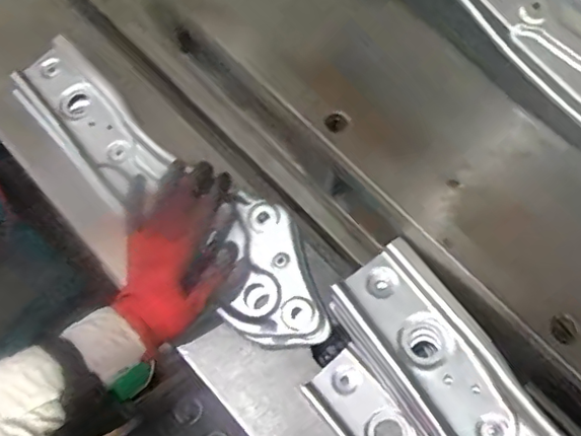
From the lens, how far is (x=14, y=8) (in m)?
0.755

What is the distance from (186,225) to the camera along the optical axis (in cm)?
55.2

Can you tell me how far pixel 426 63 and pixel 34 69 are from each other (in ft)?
1.451

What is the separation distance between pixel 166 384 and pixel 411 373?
32.7 centimetres

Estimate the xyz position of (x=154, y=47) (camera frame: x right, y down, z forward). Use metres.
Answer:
(-0.166, -0.209, 0.714)

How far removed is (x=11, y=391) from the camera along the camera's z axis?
0.448 meters

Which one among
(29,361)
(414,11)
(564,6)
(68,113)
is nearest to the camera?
(564,6)

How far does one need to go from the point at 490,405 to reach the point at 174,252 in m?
0.299

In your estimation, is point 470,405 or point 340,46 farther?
point 340,46

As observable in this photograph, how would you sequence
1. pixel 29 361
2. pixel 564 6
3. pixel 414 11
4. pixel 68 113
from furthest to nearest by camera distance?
1. pixel 68 113
2. pixel 414 11
3. pixel 29 361
4. pixel 564 6

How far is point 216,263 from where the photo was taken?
1.692 feet

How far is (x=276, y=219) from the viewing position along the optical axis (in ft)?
1.864

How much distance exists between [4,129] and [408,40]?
500 millimetres

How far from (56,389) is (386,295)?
0.282m

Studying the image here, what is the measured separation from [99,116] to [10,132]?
15.9 centimetres

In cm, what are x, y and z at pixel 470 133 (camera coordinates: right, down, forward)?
(18.3, -8.6, 58.7)

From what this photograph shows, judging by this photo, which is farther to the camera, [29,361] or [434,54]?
[434,54]

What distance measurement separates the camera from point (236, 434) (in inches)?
25.63

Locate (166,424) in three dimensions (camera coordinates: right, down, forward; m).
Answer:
(-0.139, 0.232, 0.655)

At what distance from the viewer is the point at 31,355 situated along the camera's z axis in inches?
18.89

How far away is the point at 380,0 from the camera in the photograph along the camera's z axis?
1.855ft

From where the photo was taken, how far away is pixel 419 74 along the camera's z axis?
0.591m

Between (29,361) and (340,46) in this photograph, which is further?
(340,46)
